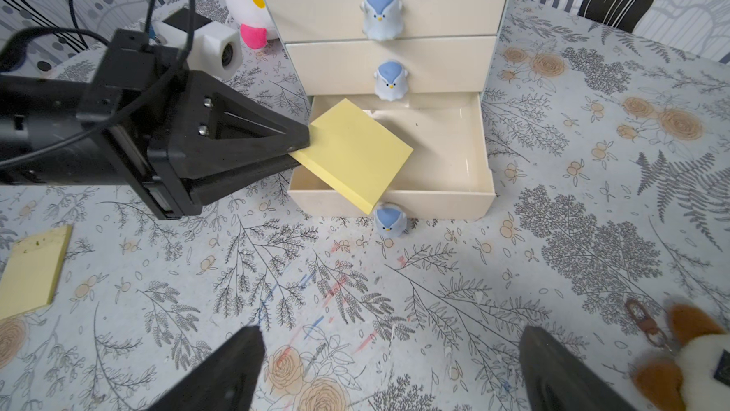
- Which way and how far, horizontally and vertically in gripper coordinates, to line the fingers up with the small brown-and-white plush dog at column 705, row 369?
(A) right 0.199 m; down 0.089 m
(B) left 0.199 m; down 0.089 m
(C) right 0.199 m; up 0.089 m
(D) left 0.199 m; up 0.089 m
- (A)
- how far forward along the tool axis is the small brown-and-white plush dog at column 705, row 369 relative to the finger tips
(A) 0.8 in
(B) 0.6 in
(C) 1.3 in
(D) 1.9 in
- (D)
